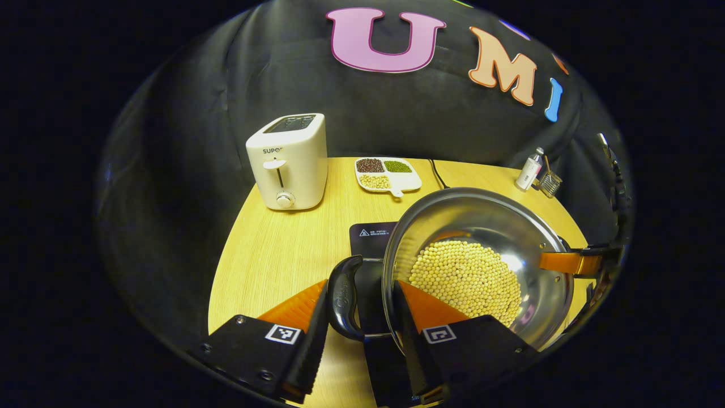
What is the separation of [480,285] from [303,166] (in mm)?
321

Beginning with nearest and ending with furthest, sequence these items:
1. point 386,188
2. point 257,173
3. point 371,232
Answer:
point 371,232, point 257,173, point 386,188

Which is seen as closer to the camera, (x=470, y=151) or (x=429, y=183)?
(x=429, y=183)

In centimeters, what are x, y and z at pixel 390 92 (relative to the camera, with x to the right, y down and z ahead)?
(7.3, -34.5, 38.2)

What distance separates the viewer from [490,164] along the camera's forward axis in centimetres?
57.0

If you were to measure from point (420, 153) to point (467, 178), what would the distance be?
17.7cm

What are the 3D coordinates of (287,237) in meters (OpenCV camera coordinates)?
(-0.132, 0.059, 0.294)

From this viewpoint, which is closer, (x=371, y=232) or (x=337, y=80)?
(x=371, y=232)

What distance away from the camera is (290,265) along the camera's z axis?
253 mm

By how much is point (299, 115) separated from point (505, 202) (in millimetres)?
450

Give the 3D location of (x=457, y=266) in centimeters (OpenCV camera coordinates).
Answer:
(11.6, 8.2, 19.1)

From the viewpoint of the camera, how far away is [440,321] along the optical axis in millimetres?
73

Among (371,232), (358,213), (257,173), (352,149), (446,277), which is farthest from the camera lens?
(352,149)

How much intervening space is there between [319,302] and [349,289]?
0.023 m

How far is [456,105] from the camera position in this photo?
1.313 ft

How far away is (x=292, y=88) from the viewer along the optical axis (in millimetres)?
353

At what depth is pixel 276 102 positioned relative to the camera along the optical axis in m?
0.379

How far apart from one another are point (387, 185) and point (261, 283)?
1.078 ft

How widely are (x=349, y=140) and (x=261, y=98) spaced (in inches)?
11.97

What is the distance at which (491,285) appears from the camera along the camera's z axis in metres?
0.168

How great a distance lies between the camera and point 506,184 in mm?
471

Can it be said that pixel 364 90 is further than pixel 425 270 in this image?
Yes

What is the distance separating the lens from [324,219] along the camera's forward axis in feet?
1.080
